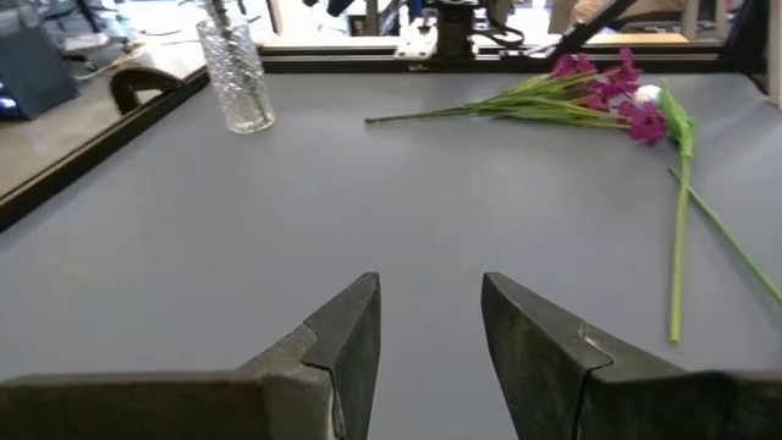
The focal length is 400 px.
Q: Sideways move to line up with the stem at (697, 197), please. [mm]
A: 233 millimetres to the right
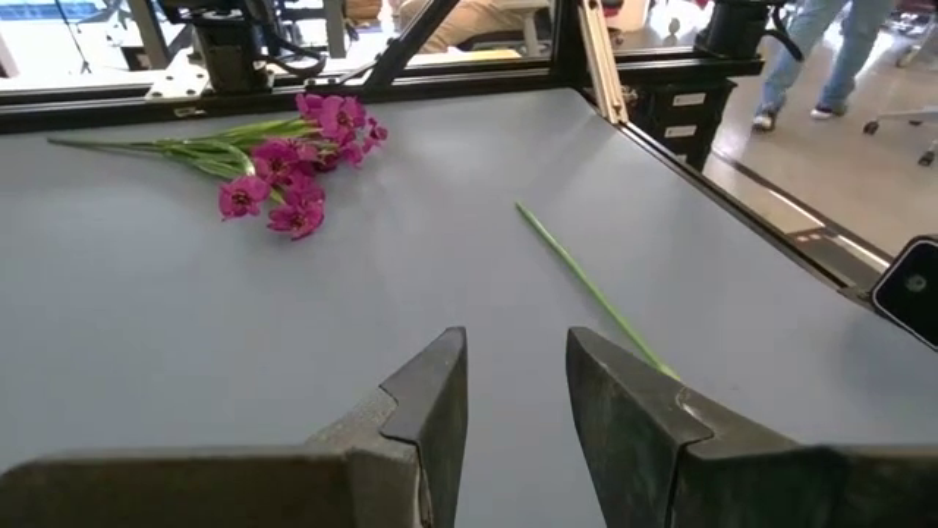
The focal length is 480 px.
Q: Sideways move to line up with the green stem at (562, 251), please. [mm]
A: 45 millimetres to the right
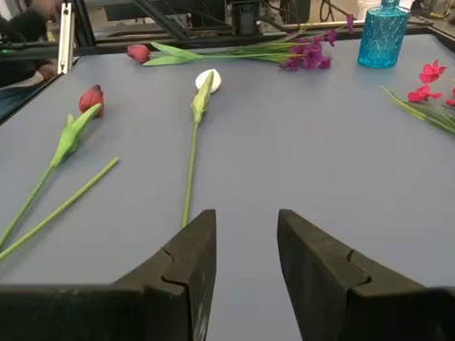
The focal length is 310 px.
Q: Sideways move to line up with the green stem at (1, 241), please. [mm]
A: 193 millimetres to the left
